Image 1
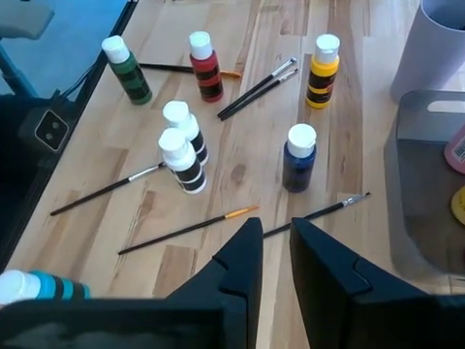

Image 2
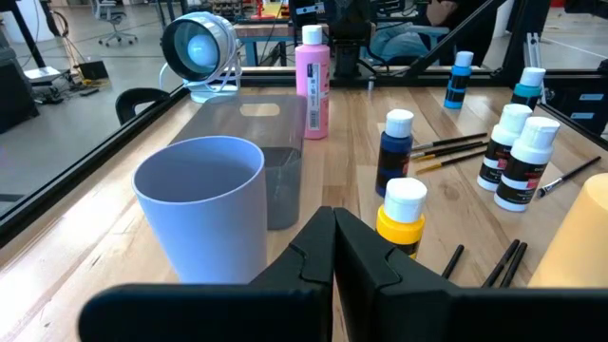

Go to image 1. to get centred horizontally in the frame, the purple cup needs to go left.
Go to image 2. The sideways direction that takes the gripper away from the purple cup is right.
